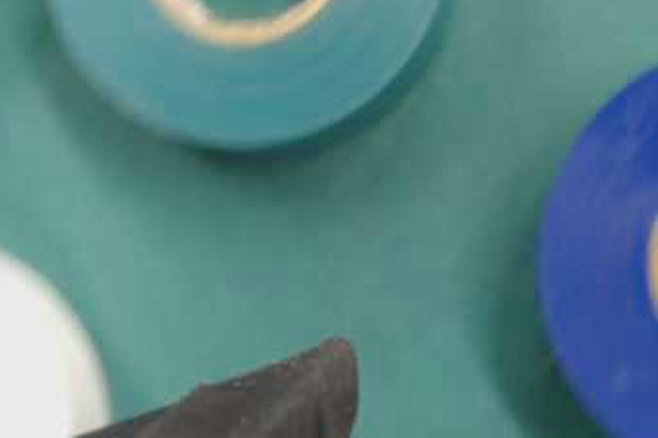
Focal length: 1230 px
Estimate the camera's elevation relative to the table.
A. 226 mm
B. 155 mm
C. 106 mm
A

